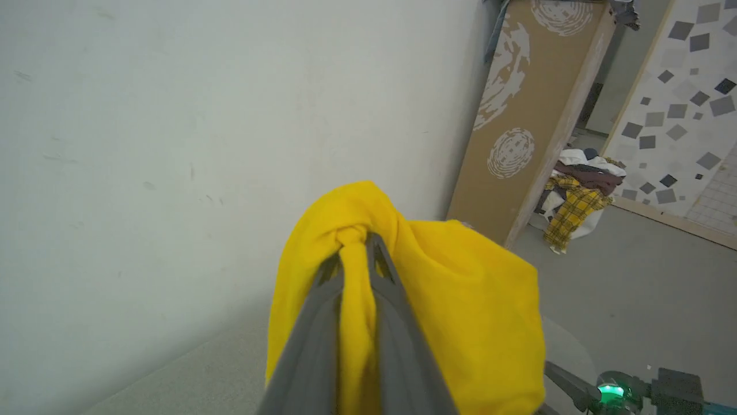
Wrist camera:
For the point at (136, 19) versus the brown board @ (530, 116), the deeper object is the brown board @ (530, 116).
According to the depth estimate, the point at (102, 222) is 15.1 in from the camera.
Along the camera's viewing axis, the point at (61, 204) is 13.5 in out.
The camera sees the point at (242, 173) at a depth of 19.2 in.
